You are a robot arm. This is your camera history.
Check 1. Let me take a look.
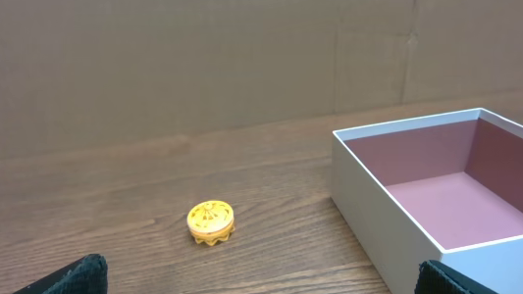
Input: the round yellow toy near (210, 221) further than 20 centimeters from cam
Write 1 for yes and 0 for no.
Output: 1
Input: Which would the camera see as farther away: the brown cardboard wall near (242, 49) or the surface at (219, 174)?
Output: the brown cardboard wall near (242, 49)
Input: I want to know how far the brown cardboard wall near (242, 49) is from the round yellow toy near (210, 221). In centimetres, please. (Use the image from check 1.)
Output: 32.6 centimeters
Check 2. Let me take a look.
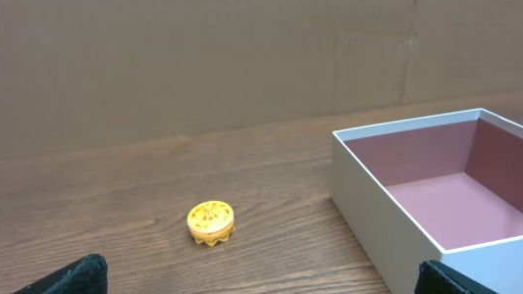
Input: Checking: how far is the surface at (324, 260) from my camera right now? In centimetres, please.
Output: 30.8 centimeters
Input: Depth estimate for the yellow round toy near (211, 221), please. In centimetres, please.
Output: 33.9 centimeters
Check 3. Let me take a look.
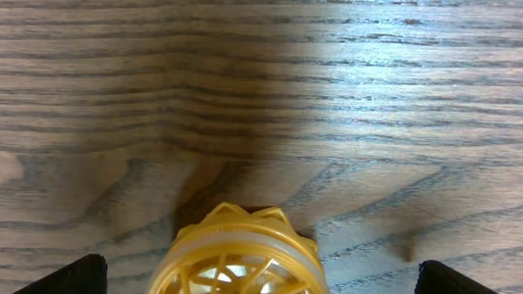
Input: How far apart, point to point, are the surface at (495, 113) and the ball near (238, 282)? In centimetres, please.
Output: 8.6 centimeters
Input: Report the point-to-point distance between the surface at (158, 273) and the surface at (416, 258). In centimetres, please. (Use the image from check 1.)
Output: 23.6 centimeters
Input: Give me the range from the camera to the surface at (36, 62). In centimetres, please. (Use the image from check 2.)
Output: 50.9 centimeters
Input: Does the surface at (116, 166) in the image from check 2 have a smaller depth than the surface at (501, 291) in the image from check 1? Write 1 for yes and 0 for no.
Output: 0
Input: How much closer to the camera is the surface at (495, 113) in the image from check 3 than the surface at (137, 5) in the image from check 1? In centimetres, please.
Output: 40.5 centimeters
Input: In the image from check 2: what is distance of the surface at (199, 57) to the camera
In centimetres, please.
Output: 54.5 centimeters
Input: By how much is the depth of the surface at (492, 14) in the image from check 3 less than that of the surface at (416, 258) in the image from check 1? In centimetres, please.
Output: 13.5 centimeters
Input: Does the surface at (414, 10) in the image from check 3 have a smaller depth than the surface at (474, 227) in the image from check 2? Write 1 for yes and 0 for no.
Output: 1
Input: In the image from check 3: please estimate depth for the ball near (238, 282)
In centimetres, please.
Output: 7.9 centimeters
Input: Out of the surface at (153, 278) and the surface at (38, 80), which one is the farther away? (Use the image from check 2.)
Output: the surface at (38, 80)
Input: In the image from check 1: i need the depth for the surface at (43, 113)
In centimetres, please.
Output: 54.7 centimeters
